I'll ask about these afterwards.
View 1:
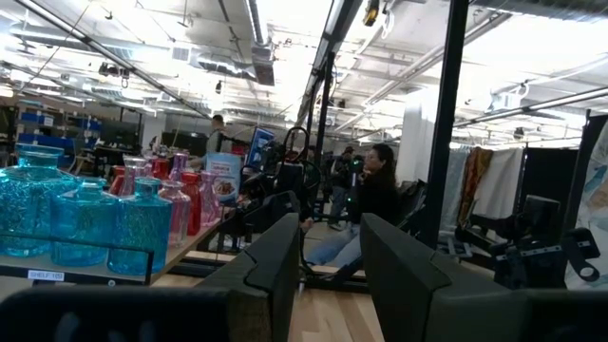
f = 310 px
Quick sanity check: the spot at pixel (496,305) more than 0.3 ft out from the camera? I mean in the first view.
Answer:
no
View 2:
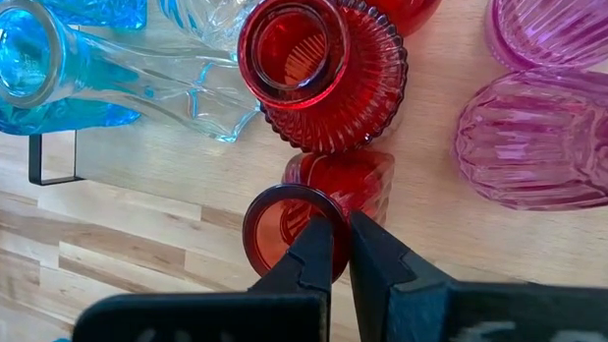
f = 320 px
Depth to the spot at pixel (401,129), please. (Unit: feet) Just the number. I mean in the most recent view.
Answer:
0.6
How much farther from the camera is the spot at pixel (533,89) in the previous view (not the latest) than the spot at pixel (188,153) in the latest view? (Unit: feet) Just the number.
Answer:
10.2
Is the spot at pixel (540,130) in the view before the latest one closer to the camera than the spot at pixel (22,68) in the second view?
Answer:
no
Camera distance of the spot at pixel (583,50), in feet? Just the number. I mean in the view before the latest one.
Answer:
8.4
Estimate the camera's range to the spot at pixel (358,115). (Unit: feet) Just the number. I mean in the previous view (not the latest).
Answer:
13.7
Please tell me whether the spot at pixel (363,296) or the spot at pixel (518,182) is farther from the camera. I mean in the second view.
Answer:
spot at pixel (518,182)
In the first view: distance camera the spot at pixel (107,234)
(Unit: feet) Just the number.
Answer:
1.2
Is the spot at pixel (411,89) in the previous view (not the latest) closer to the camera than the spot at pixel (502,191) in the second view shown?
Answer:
no
